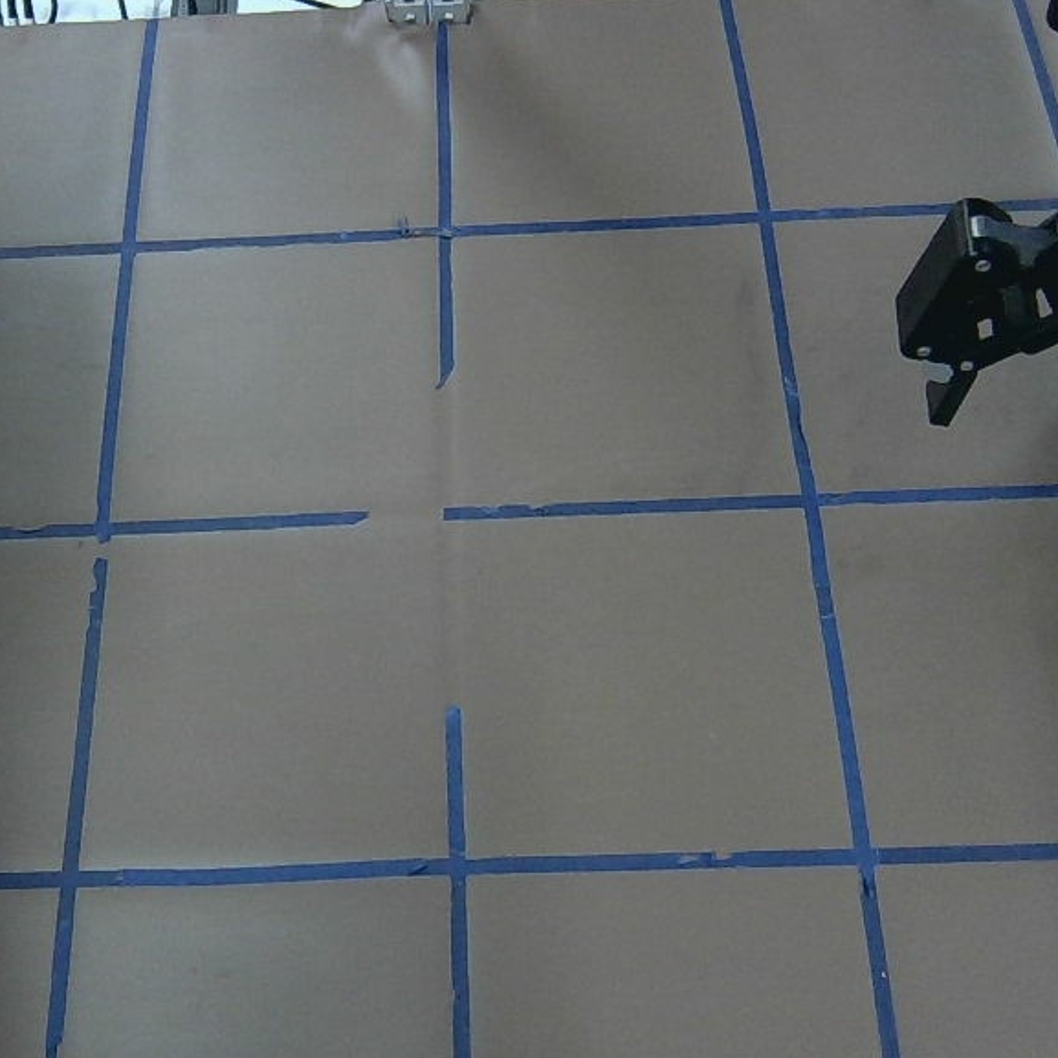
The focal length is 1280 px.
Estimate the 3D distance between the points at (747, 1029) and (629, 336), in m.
0.477
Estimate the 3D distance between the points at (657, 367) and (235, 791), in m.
0.419
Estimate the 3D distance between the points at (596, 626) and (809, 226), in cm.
36.0
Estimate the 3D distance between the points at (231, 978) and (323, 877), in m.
0.079
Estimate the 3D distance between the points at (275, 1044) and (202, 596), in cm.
29.0
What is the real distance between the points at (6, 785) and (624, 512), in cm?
44.5
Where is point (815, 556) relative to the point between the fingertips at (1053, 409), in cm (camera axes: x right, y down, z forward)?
0.4, 6.6, 33.4
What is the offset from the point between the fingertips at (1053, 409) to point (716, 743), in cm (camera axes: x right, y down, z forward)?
-7.4, 18.3, 28.0
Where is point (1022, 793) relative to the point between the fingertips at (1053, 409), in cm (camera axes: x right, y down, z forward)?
10.9, 21.0, 26.0
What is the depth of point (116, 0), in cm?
119.0
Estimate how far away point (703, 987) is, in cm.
74.9
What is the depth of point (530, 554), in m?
0.868
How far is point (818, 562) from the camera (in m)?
0.857
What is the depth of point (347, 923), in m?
0.776
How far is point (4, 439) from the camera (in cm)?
93.6
